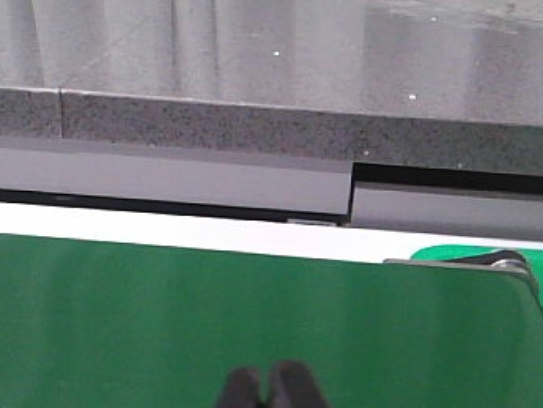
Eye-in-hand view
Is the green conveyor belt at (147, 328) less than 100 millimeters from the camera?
no
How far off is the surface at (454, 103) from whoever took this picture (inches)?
23.6 inches, roughly.
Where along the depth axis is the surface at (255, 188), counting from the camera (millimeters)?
Maybe 603 millimeters.
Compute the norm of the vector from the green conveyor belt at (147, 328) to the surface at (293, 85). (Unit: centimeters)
32.1 centimeters or so.
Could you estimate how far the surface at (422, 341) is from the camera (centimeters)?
Roughly 34.3 centimeters.
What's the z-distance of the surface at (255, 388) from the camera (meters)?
Approximately 0.101 meters.
